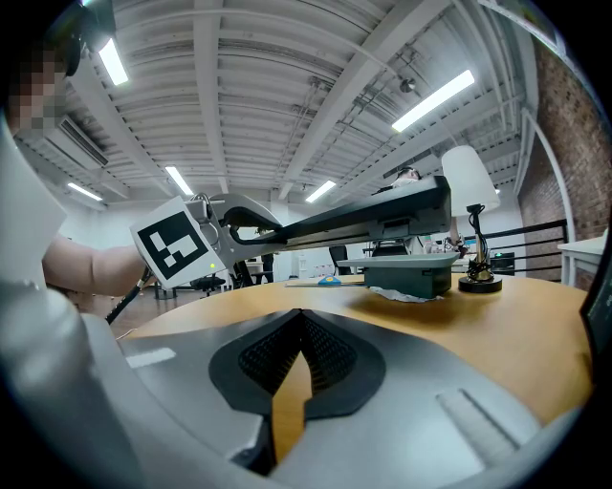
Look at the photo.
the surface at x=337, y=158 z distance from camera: 261.3 centimetres
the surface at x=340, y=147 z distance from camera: 230.6 centimetres
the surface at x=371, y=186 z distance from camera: 351.6 centimetres
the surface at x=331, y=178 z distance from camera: 334.9 centimetres
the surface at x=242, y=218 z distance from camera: 21.2 centimetres
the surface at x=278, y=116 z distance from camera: 169.0 centimetres
